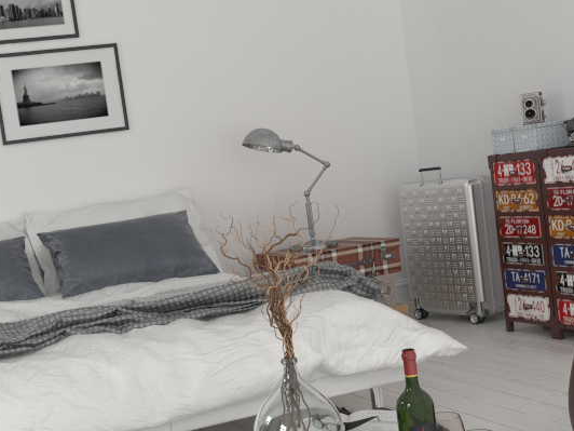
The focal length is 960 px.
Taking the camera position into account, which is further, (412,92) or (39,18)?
(412,92)

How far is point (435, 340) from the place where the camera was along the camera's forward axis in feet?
11.1

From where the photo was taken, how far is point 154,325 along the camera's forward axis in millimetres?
3464

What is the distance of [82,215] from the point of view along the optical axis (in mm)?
5017

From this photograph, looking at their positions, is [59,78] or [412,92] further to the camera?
[412,92]

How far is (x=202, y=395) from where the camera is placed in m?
3.08

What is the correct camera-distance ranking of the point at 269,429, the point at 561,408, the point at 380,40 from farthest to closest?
the point at 380,40 > the point at 561,408 > the point at 269,429

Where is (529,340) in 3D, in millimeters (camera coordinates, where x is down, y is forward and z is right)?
(629, 4910, 1202)

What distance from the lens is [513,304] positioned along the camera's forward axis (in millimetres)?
5136

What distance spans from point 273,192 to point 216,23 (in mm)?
1050

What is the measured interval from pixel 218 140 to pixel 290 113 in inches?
19.7

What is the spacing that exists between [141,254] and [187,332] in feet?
5.06

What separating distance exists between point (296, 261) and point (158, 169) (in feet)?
3.38

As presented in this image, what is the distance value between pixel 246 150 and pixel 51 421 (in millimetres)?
3079

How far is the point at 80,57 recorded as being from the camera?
5298 millimetres

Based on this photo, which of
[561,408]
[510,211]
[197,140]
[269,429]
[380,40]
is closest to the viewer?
[269,429]

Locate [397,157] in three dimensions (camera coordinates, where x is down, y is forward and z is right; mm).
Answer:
(-363, 6181, 689)

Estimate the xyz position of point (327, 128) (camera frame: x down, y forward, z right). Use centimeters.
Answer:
(-53, 597, 24)

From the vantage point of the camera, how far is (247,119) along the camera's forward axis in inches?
226

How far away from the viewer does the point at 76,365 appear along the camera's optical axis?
3.04 m

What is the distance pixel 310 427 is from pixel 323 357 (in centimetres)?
112

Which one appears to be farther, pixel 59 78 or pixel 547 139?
pixel 59 78

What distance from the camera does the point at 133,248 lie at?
476cm
